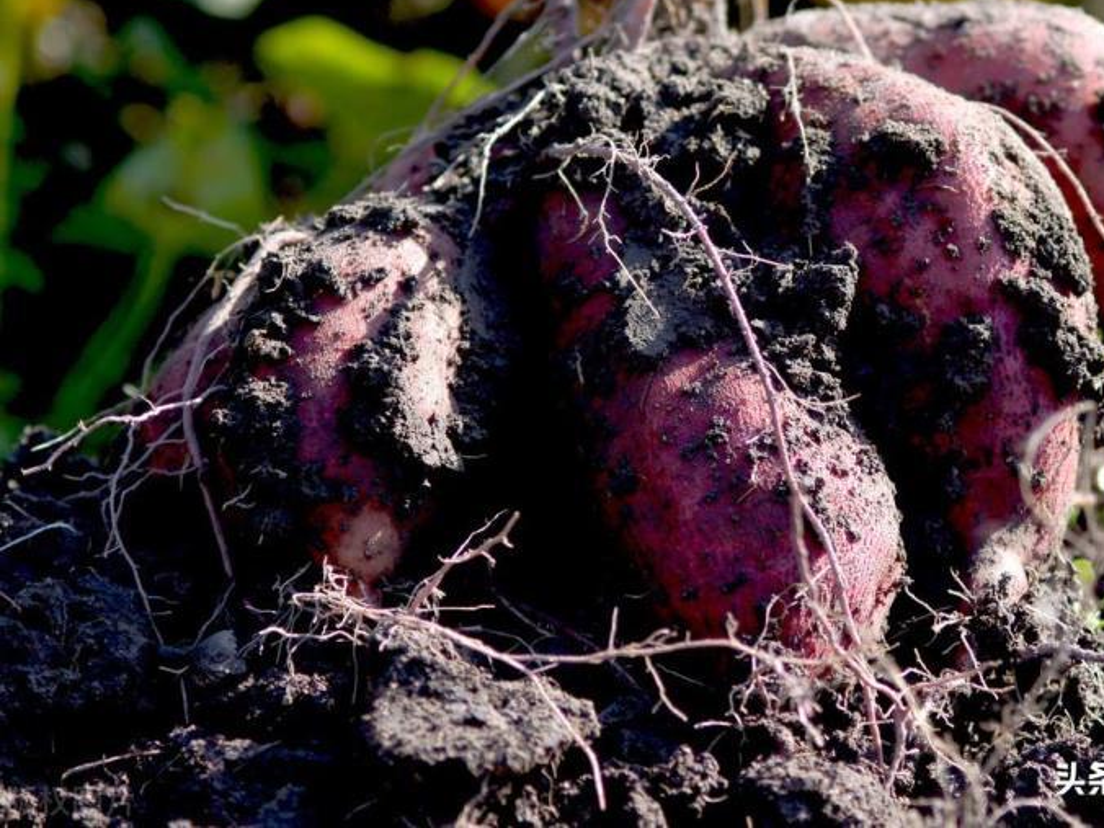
(1) is the sweet potato at (949, 299) thinner than 2 inches across
(Y/N)
Solution: N
(2) How wide is the sunlit leaf at (356, 90) where the fingers would close on it?
Solution: The real-world width of the sunlit leaf at (356, 90) is close to 4.0 inches.
(3) How much distance separates the camera from the sunlit leaf at (356, 90)?
Solution: The picture puts the sunlit leaf at (356, 90) at a depth of 41.6 inches.
